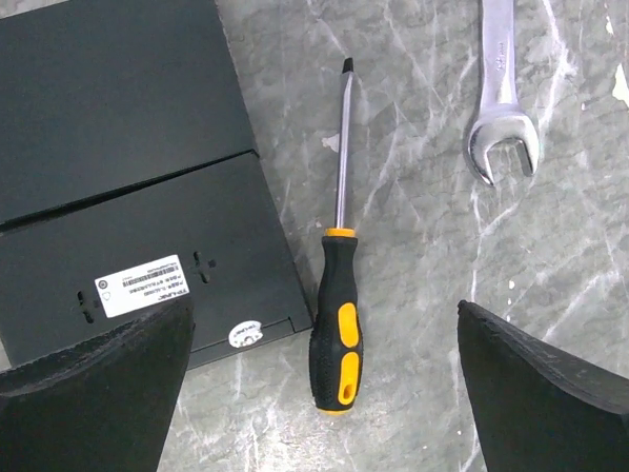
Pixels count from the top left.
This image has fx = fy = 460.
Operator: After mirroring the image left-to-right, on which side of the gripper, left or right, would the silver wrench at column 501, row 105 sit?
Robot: left
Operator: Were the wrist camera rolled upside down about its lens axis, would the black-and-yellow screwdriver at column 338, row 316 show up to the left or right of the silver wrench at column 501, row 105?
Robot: right
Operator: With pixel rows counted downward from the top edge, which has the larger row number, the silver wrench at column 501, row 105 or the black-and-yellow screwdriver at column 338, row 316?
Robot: the black-and-yellow screwdriver
